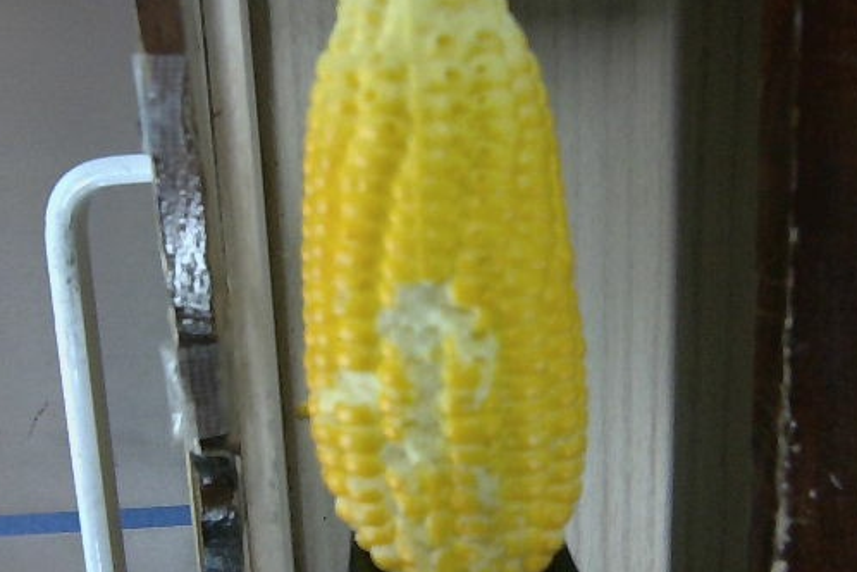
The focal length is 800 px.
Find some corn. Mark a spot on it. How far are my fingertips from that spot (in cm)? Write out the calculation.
Where the fingertips would meet: pixel (452, 558), depth ≈ 16.0 cm
Corn: pixel (444, 338), depth ≈ 11.7 cm
Forward = object depth - fingertip depth = 11.7 - 16.0 = -4.3 cm
Right of the fingertips ≈ -0.4 cm
Down from the fingertips ≈ -4.8 cm
Total distance = √(forward² + right² + down²) = √((-4.3)² + (-0.4)² + (-4.8)²) = 6.5 cm
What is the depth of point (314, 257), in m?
0.125
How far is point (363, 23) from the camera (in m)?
0.118
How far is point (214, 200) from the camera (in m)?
0.187
